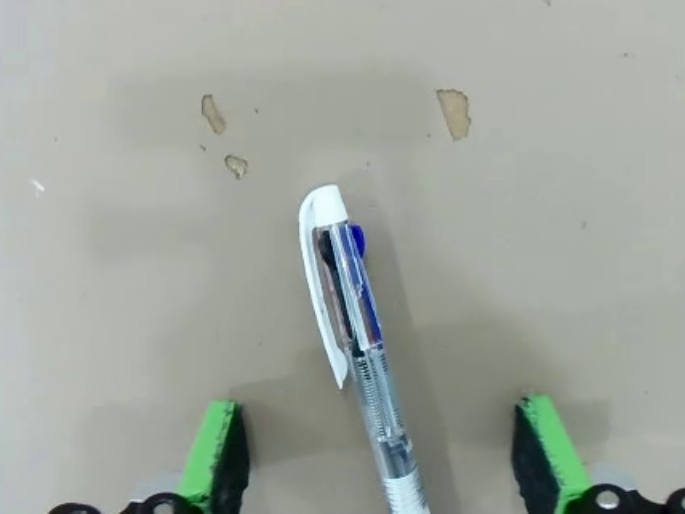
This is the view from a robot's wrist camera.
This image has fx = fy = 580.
- the spot at (360,458) to the white-silver pen at (354,335) straight line: 38 millimetres
- the white-silver pen at (354,335) distance to camera: 138 millimetres
- the spot at (373,429) distance from the spot at (338,341): 24 millimetres
- the spot at (255,465) depth estimate: 154 millimetres
